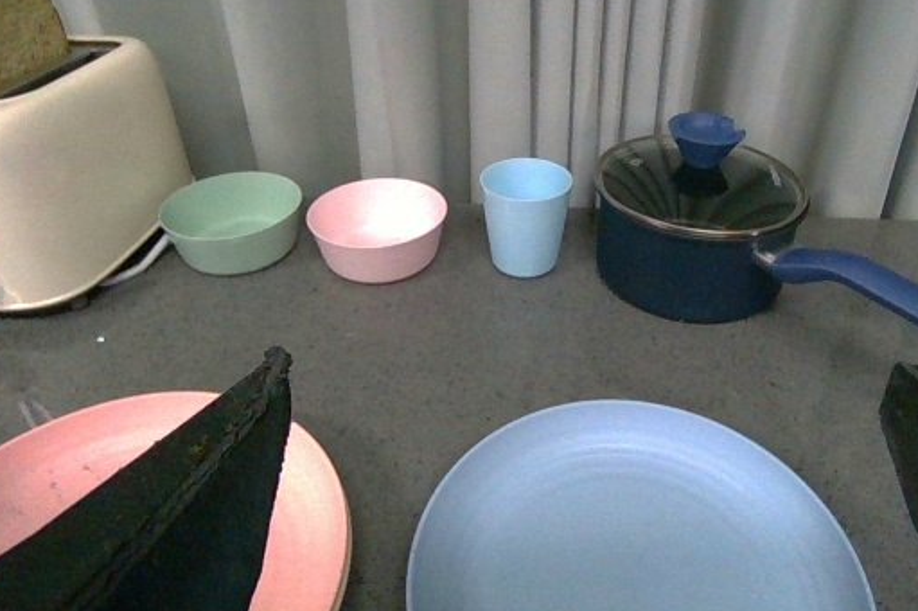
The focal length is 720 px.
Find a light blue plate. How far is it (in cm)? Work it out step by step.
Location: (606, 520)
Edges: (419, 522), (838, 522)
Size in the image = 838 - 419 = 419 px
Actual size ≈ 21.8 cm
Depth = focal length · actual size / size in the image = 720 · 21.8 / 419 = 37.5 cm
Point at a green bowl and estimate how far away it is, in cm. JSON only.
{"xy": [211, 209], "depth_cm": 64.2}
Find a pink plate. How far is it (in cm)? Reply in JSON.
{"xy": [8, 493], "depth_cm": 37.7}
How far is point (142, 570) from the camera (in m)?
0.067
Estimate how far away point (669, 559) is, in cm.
37.4
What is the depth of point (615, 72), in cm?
63.0
